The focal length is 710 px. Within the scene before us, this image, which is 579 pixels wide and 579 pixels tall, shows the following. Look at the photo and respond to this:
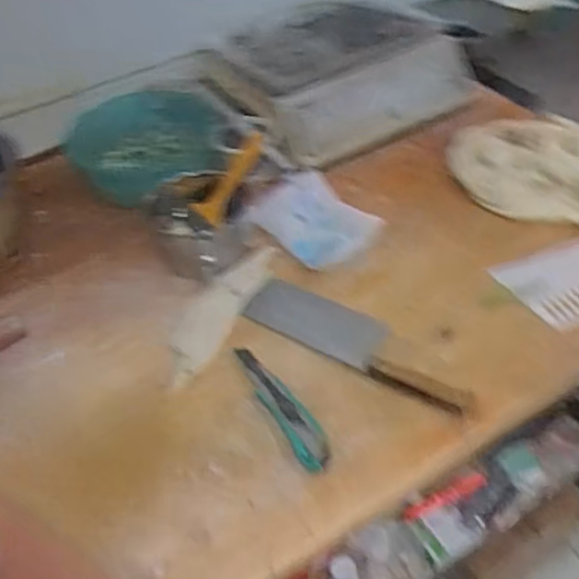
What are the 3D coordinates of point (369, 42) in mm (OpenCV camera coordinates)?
(130, -399, 1149)

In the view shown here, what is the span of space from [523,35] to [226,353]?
0.969 meters

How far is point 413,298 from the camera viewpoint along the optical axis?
85.3 centimetres

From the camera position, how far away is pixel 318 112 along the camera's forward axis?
1.041 meters

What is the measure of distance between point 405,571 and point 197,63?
887 millimetres

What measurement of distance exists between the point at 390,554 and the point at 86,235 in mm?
658

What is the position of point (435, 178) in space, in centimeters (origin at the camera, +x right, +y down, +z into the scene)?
(21.1, -16.1, 101.9)

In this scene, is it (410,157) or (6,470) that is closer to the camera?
(6,470)

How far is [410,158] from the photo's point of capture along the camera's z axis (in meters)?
1.062

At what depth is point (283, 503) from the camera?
26.34 inches

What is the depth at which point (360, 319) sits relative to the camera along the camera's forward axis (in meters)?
0.839

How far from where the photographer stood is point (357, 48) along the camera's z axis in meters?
1.130

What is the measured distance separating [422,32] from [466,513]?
0.782 m

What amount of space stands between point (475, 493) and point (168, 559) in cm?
65.6

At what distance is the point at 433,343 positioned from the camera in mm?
794

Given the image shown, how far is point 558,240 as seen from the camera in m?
0.885

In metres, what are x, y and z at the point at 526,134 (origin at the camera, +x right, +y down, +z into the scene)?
(0.345, -0.225, 1.029)

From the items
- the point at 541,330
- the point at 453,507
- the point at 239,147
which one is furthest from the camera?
the point at 453,507

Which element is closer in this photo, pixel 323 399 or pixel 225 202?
pixel 323 399

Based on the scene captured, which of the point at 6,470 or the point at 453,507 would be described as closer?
the point at 6,470

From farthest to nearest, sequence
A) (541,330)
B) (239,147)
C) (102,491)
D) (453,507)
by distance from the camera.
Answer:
1. (453,507)
2. (239,147)
3. (541,330)
4. (102,491)

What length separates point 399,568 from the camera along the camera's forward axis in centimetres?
107.1

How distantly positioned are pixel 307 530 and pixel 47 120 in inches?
33.31
